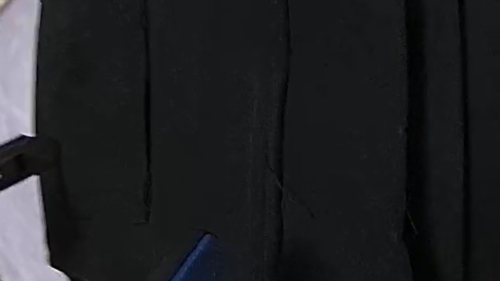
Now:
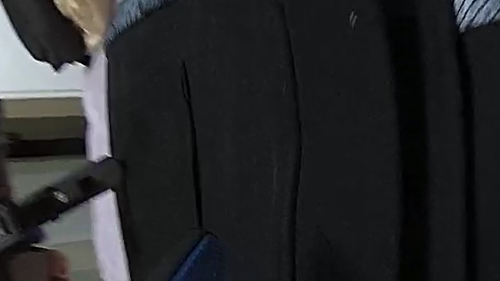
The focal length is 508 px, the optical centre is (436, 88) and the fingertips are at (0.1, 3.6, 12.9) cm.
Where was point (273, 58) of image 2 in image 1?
out of view
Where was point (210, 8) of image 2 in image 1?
out of view
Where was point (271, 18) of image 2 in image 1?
out of view
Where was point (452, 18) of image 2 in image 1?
out of view
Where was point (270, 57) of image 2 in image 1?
out of view
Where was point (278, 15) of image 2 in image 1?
out of view
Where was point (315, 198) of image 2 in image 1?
[308, 108]
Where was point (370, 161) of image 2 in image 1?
[374, 64]
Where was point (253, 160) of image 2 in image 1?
[228, 81]
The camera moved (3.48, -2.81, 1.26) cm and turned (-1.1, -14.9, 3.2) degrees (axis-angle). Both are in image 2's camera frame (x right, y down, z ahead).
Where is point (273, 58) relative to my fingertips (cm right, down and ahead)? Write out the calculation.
In image 1: out of view, so can't triangulate
Estimated depth ≈ 15.4 cm
Right of the camera ≈ -5.2 cm
Down from the camera ≈ -0.9 cm
From the fingertips = (right, down, depth) - fingertips = (-5.2, -0.9, 15.4) - (0.1, 3.6, 12.9) = (-5.3, -4.5, 2.5) cm
Would closing now pinch that exact spot? no
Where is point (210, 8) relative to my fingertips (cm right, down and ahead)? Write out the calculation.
In image 1: out of view, so can't triangulate
Estimated depth ≈ 17.9 cm
Right of the camera ≈ -8.7 cm
Down from the camera ≈ -3.1 cm
From the fingertips = (right, down, depth) - fingertips = (-8.7, -3.1, 17.9) - (0.1, 3.6, 12.9) = (-8.8, -6.7, 5.0) cm
Would closing now pinch that exact spot? no
